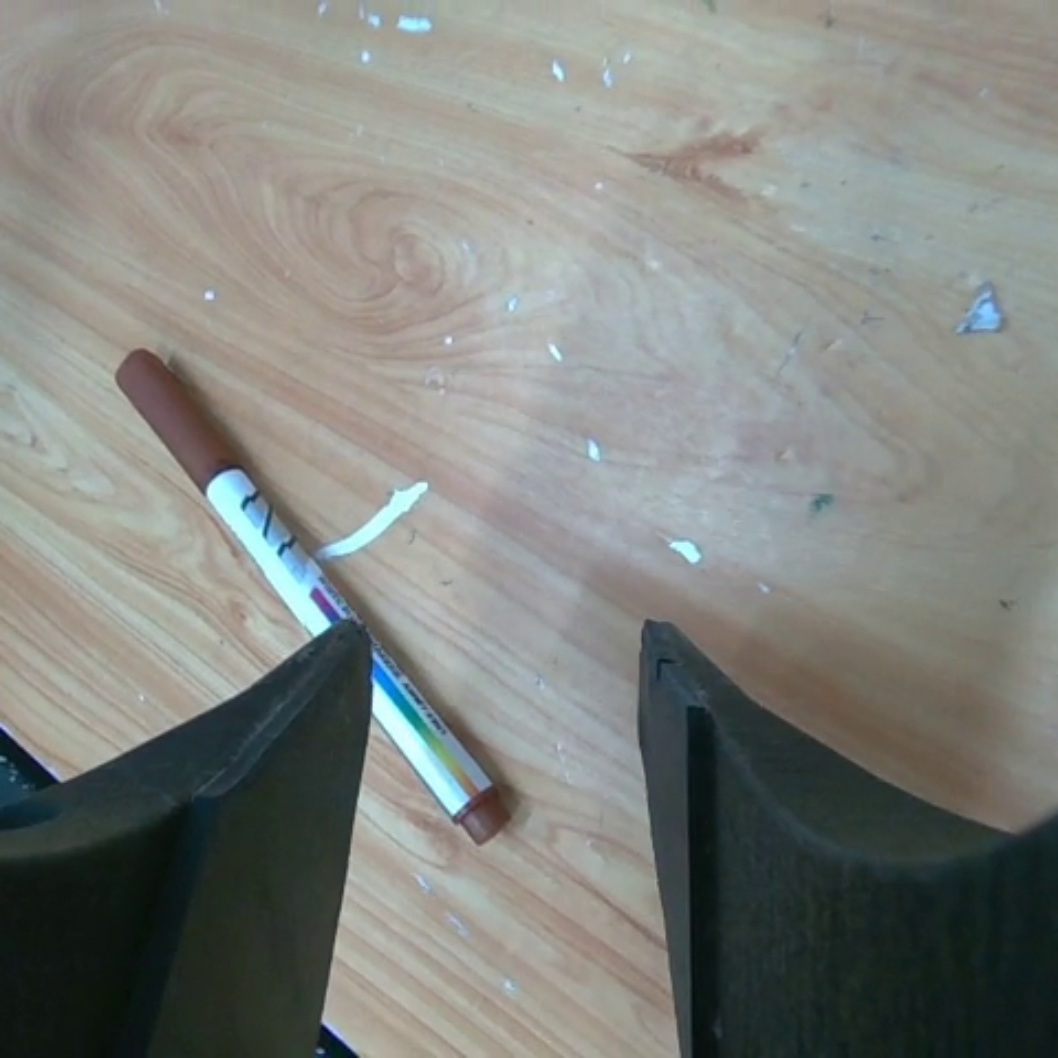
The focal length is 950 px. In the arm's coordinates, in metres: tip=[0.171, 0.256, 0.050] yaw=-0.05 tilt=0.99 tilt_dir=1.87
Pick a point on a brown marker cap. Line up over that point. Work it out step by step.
Brown marker cap: pixel (150, 386)
Going straight down, the gripper lands at: (600, 631)
Offset right in the image ≈ -0.111 m
Offset up in the image ≈ 0.055 m
Image right, in the arm's axes = (cos(yaw), sin(yaw)) = (cos(-0.05), sin(-0.05)) = (0.999, -0.050)
Image up, in the arm's axes = (-sin(yaw), cos(yaw)) = (0.050, 0.999)
Move = offset right · image right + offset up · image up = -0.111 · (0.999, -0.050) + 0.055 · (0.050, 0.999) = (-0.108, 0.060) m
New position = tip + move = (0.171, 0.256) + (-0.108, 0.060) = (0.063, 0.316) m
Length of the move = √((-0.108)² + 0.060²) = 0.124 m
Already lined up (within 0.02 m)? 0.124 ≥ 0.02, so no
